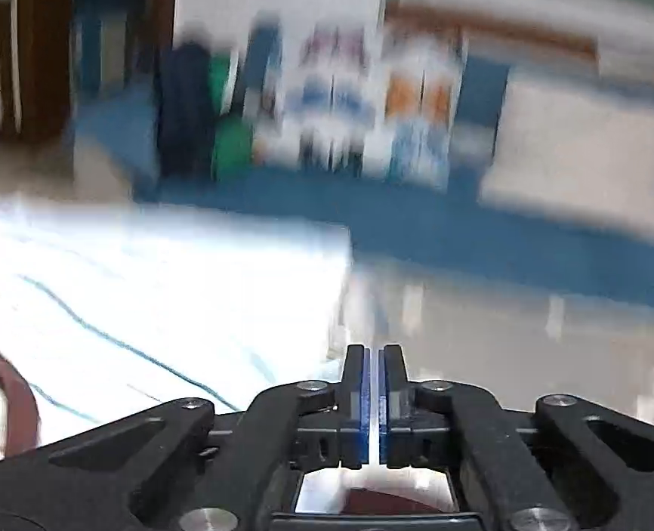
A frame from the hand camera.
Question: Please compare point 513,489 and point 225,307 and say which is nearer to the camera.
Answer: point 513,489

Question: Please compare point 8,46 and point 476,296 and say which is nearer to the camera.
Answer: point 476,296

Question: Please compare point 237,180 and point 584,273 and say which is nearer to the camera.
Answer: point 584,273

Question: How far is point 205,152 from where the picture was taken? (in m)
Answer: 1.37

